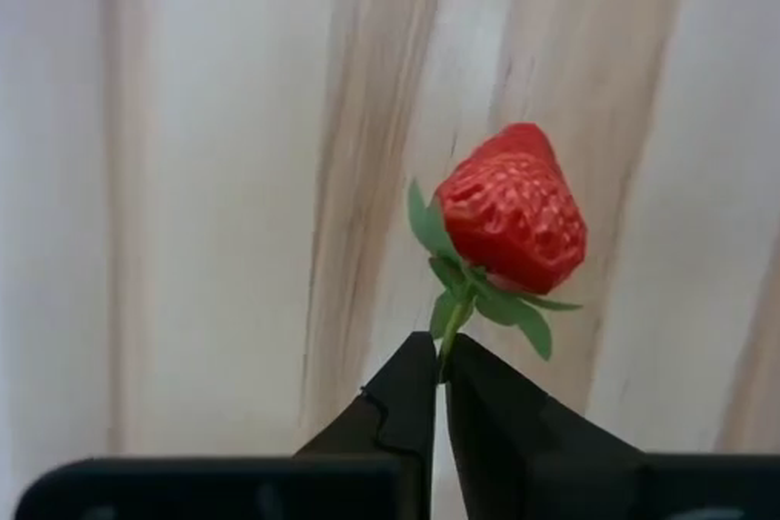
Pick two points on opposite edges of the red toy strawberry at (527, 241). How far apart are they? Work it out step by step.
Real size ≈ 3.0 cm
Edges: (430, 260), (585, 230)
Size in pixels = √((585 - 430)² + (260 - 230)²) = 158 px
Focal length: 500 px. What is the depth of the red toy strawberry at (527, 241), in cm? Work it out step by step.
Distance from the camera = focal length · real size / size in pixels = 500 · 3.0 / 158 = 9.5 cm
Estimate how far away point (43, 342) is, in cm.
14.6
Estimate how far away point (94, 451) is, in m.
0.156
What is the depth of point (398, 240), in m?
0.141
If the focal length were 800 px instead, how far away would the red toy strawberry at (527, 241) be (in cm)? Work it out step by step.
Distance from the camera = focal length · real size / size in pixels = 800 · 3.0 / 158 = 15.2 cm
